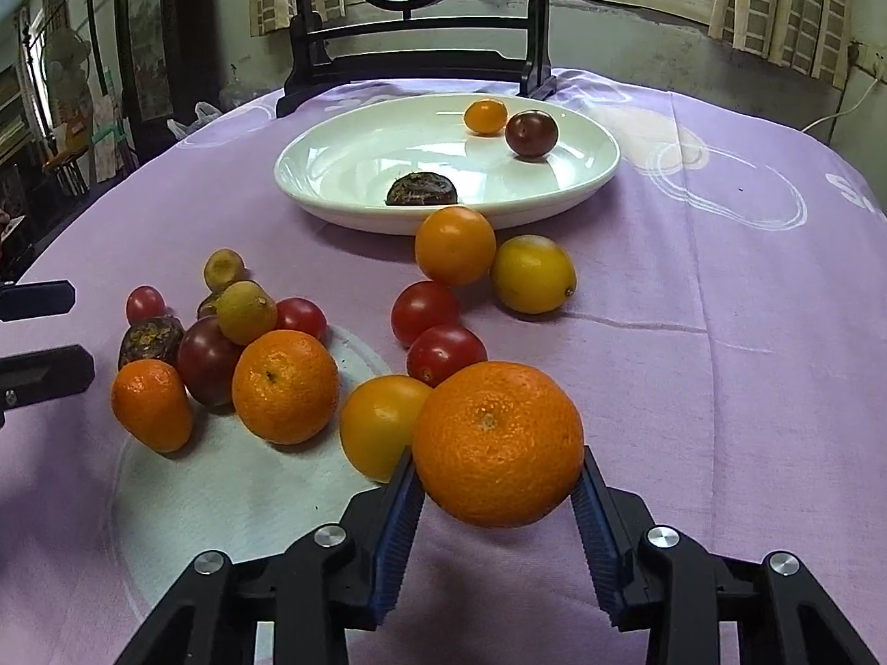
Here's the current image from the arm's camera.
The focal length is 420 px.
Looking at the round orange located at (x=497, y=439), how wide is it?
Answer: Approx. 0.044m
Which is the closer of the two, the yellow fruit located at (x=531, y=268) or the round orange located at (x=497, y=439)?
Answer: The round orange
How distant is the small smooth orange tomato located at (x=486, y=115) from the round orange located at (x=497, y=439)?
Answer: Approx. 0.326m
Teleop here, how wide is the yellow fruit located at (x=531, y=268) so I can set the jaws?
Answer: Approx. 0.038m
